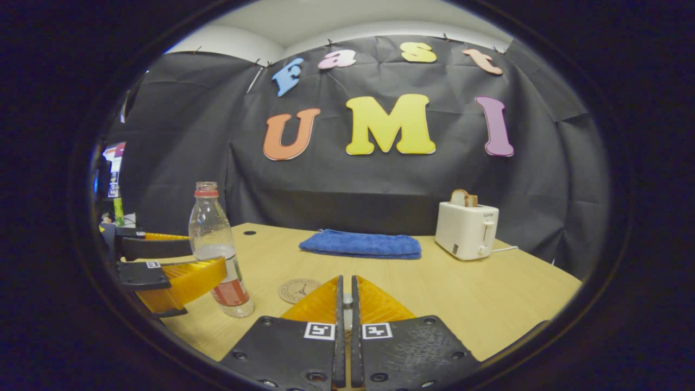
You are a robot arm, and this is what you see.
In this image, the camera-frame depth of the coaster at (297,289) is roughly 28.7 centimeters.
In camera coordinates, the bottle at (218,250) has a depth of 16.1 centimeters.
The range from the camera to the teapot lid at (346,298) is 10.4 centimeters.
